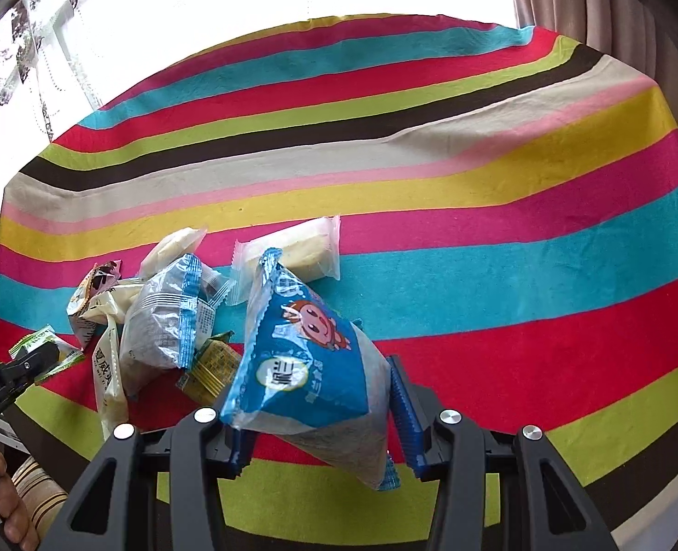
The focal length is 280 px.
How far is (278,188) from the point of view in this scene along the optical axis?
0.866 feet

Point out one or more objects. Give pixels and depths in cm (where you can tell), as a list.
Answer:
- blue cartoon bag (309,368): 7.2 cm
- grey-and-blue bag (166,322): 13.0 cm
- clear-wrapped cake (295,253)

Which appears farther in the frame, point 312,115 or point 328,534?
point 312,115

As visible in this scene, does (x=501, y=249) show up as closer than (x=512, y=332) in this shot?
No

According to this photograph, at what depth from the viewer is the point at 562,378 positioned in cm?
11.9

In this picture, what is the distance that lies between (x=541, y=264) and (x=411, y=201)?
116 millimetres

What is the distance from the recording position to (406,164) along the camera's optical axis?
26.0 centimetres

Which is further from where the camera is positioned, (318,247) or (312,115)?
(312,115)

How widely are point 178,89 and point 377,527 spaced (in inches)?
23.90

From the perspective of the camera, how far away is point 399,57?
0.323 meters

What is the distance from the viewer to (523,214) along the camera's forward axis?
195 mm

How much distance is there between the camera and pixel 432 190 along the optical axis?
0.231 meters

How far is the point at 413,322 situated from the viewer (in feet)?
0.523

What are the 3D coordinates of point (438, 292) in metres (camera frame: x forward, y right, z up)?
(0.169, 0.062, -0.010)

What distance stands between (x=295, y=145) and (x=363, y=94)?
0.416 feet

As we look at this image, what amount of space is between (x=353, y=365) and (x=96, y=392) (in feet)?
0.594

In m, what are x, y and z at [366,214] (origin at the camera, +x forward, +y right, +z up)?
(0.222, 0.022, 0.049)

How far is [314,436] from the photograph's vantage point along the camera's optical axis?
0.074 meters
